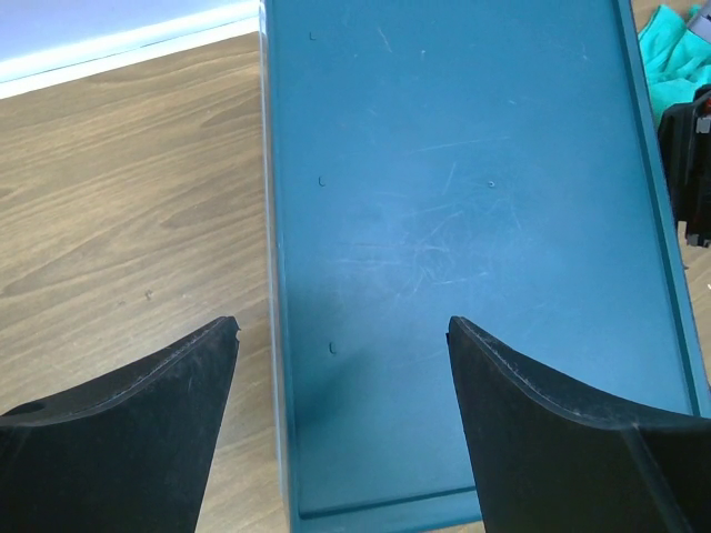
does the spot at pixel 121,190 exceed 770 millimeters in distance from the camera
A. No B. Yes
A

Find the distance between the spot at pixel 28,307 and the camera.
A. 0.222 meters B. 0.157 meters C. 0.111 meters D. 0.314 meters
D

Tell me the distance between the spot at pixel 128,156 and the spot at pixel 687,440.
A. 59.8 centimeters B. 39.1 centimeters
B

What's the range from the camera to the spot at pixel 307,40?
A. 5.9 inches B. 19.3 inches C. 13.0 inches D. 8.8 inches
D

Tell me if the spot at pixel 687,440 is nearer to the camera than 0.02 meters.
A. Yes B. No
B

